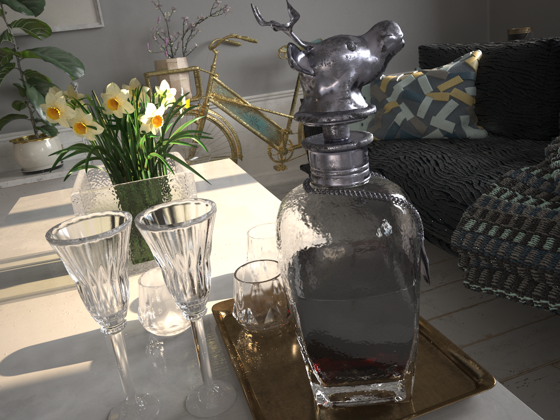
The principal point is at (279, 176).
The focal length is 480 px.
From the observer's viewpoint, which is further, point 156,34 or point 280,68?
point 280,68

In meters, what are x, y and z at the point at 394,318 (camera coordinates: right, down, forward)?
(0.11, 0.13, 0.46)

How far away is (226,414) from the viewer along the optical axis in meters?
0.52

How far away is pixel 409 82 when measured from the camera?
2116 mm

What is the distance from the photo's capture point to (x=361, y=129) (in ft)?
7.72

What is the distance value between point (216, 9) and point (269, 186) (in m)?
1.14

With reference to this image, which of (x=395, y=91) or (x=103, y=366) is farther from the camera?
(x=395, y=91)

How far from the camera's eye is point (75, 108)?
32.5 inches

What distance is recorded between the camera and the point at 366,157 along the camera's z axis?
47 centimetres

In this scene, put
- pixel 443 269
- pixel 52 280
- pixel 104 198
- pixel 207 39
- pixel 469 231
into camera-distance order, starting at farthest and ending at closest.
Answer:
pixel 207 39 > pixel 443 269 > pixel 469 231 > pixel 52 280 > pixel 104 198

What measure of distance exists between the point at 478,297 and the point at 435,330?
113cm

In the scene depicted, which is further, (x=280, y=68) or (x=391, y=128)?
(x=280, y=68)

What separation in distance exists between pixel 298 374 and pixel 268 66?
2.64 meters

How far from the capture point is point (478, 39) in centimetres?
347

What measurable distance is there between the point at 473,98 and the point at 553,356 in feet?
3.61

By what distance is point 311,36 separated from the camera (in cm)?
308

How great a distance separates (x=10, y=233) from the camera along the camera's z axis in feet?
4.00

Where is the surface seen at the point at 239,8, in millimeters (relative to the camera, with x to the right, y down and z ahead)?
(-244, -1010, 2901)

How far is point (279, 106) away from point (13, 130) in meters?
1.54

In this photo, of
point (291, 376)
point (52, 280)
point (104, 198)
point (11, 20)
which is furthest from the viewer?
point (11, 20)

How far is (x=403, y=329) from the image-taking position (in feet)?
1.53

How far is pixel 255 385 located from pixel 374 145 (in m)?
1.70

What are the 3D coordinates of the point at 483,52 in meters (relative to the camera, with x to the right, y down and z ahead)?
(0.88, -0.54, 2.10)
